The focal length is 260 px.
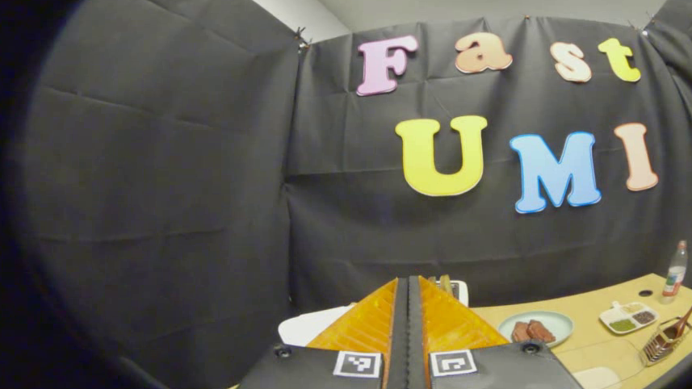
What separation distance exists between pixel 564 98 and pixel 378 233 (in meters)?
0.969

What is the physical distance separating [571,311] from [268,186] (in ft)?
4.231

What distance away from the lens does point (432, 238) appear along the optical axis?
2.899 ft

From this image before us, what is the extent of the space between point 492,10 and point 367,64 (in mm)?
2051

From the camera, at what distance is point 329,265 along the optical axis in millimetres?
1064

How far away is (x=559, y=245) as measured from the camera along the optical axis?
0.655m

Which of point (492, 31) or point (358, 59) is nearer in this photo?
point (492, 31)

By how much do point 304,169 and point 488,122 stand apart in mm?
825

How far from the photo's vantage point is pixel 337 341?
0.273ft

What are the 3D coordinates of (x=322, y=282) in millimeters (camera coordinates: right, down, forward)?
(-117, 438, 1073)

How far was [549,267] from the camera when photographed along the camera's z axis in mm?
666

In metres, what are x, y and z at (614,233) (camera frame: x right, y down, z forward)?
(0.926, 0.211, 0.535)

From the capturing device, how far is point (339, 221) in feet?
3.481

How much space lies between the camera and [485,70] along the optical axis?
0.818 meters

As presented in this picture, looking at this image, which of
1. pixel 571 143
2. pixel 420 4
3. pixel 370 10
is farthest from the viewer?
pixel 370 10

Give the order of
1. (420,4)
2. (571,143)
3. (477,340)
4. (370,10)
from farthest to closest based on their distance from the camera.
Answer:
(370,10) → (420,4) → (571,143) → (477,340)

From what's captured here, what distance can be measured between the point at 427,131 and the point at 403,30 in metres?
0.685

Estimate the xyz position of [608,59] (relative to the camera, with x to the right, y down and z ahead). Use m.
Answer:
(1.127, -0.661, 0.520)

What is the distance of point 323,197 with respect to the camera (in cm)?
110.8

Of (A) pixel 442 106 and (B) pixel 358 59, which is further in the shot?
(B) pixel 358 59

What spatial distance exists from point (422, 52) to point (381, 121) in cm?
43.0

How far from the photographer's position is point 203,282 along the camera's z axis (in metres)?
0.792

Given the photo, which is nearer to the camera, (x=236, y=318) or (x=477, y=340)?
(x=477, y=340)
